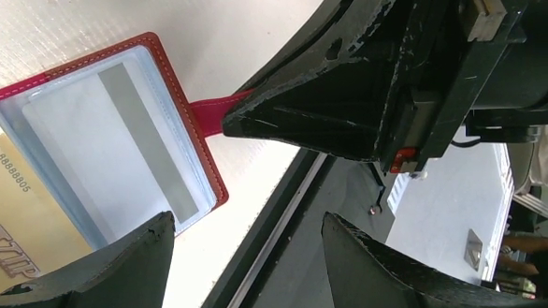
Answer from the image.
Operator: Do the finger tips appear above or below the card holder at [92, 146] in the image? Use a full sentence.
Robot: In the image, the finger tips are below the card holder at [92, 146].
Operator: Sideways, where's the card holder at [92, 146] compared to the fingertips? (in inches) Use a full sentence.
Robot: Measured left/right from the fingertips, the card holder at [92, 146] sits 3 in left.
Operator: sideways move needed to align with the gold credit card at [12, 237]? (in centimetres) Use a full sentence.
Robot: The arm's lateral step to align the jaws with the gold credit card at [12, 237] is 10 cm left.
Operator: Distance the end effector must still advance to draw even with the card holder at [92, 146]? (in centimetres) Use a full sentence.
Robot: Projected onto the approach axis, the distance from the fingertips to the card holder at [92, 146] comes to 4 cm.
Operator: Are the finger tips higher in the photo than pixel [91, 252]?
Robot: Yes.
